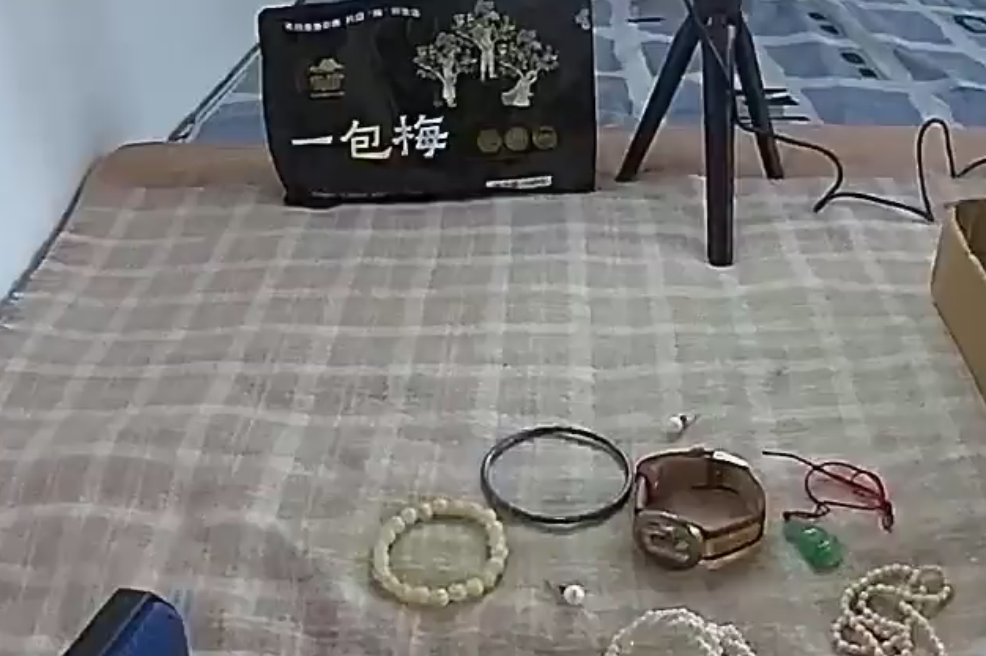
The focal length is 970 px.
> Would you mind estimating how wide the watch is?
1) 8.7 cm
2) 2.7 cm
3) 5.9 cm
4) 3.9 cm
3)
> What's the distance from my viewpoint to the watch?
1) 20.0 cm
2) 43.0 cm
2)
